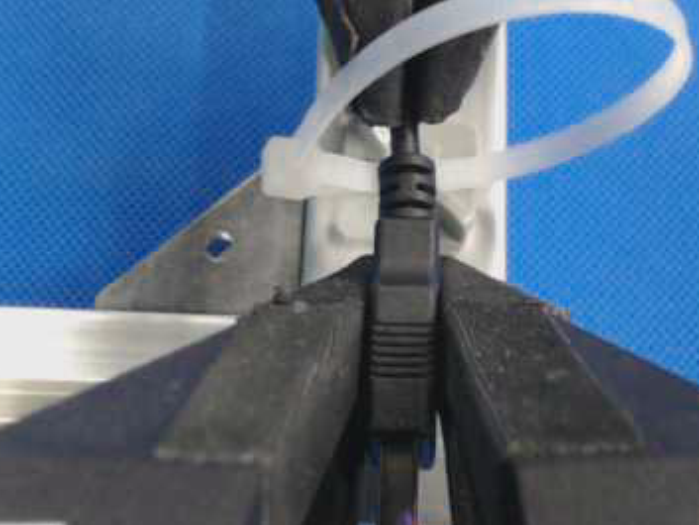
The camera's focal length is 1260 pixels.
does pixel (270, 266) sit further than 400 millimeters away from the lens

no

Estimate, in the real 3D scene, the distance from pixel (179, 42) to pixel (602, 125). A rough figure will do.

86 millimeters

From where the camera stands, is pixel (280, 70) or pixel (484, 365) closer?

pixel (484, 365)

nearer the camera? pixel (179, 42) or pixel (385, 292)

pixel (385, 292)

